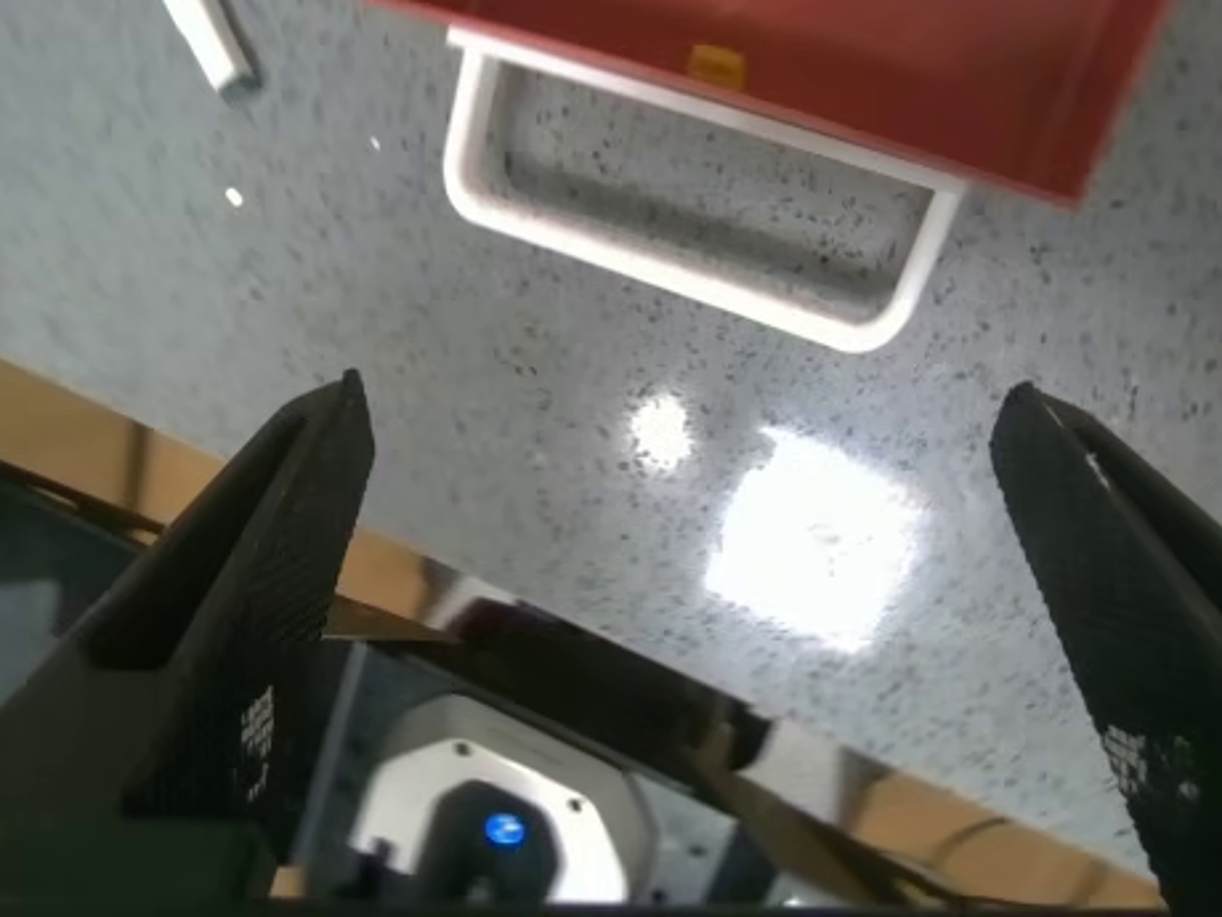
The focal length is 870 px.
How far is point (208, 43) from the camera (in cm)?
30.7
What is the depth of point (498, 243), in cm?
30.8
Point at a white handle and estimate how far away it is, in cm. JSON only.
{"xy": [713, 283], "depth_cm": 25.3}
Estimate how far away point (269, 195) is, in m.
0.330
